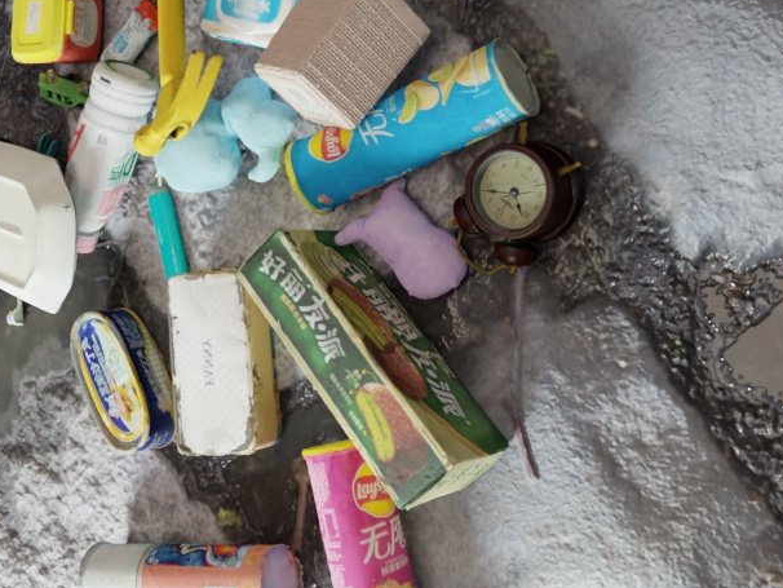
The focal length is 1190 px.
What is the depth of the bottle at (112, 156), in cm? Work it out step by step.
Endpoints: (135, 65), (76, 249)
True size ≈ 19.6 cm
Size in the image = √((135 − 76)² + (249 − 65)²) = 193 px
Distance from the camera = focal length × true size / size in the image = 1190 × 19.6 / 193 = 120.8 cm
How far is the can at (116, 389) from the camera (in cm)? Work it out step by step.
Endpoints: (101, 311), (152, 450)
True size ≈ 14.7 cm
Size in the image = √((152 − 101)² + (450 − 311)²) = 148 px
Distance from the camera = focal length × true size / size in the image = 1190 × 14.7 / 148 = 118.2 cm
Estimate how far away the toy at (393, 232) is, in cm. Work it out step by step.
Endpoints: (374, 206), (451, 291)
True size ≈ 9.7 cm
Size in the image = √((451 − 374)² + (291 − 206)²) = 115 px
Distance from the camera = focal length × true size / size in the image = 1190 × 9.7 / 115 = 100.4 cm
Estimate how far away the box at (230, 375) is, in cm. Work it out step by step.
Endpoints: (217, 270), (229, 455)
True size ≈ 17.1 cm
Size in the image = √((229 − 217)² + (455 − 270)²) = 185 px
Distance from the camera = focal length × true size / size in the image = 1190 × 17.1 / 185 = 110.0 cm
